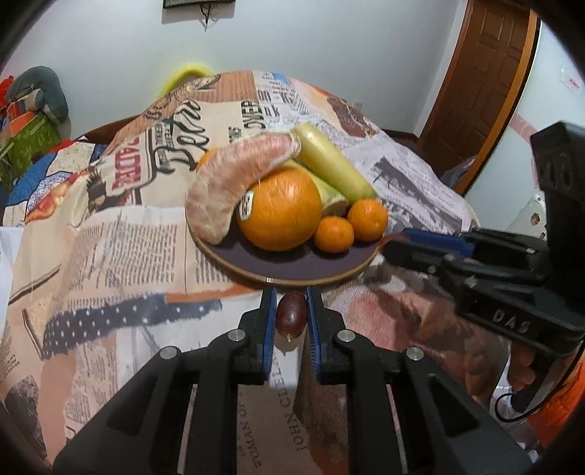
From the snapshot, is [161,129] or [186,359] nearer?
[186,359]

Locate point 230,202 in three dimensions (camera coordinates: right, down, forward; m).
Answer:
(-0.045, -0.023, 0.153)

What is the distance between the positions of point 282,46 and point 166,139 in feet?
4.161

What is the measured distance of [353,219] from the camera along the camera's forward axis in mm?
183

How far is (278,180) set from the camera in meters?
0.153

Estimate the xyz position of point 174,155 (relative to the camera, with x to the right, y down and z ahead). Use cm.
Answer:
(-16.3, -11.0, 26.3)

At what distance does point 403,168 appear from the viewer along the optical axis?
343 mm

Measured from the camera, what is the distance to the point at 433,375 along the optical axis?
0.052 m

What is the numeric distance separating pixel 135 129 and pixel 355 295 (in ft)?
1.841

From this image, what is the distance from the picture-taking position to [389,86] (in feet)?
4.841

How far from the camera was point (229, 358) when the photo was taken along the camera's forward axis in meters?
0.066

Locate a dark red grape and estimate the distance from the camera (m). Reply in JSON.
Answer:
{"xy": [291, 315], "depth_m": 0.114}

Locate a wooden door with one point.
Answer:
(486,80)

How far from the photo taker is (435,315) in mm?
155

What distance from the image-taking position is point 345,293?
16.7 cm

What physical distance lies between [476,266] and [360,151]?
0.935 ft

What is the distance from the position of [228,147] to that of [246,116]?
0.289 metres

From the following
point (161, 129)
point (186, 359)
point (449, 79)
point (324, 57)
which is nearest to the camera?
point (186, 359)

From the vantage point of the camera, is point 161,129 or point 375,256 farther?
point 161,129

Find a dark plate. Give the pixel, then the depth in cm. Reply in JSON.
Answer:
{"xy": [292, 264], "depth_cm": 17.6}
